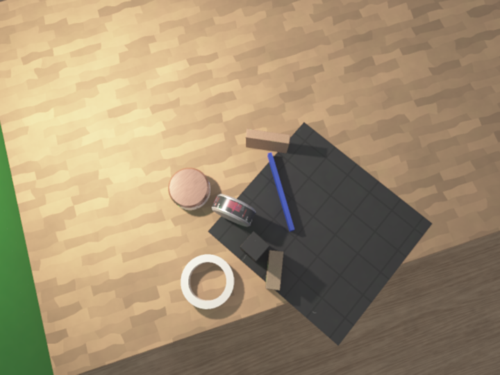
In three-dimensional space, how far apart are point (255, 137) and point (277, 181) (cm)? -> 10.4
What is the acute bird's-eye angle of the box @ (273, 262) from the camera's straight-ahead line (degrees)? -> 7
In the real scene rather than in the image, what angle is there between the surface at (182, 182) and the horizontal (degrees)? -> 0
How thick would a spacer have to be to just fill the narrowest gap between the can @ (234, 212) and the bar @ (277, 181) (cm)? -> 6.1
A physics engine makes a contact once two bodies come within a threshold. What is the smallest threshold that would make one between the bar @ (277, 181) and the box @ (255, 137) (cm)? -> 0.9
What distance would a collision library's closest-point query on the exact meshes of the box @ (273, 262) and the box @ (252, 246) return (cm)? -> 0.5
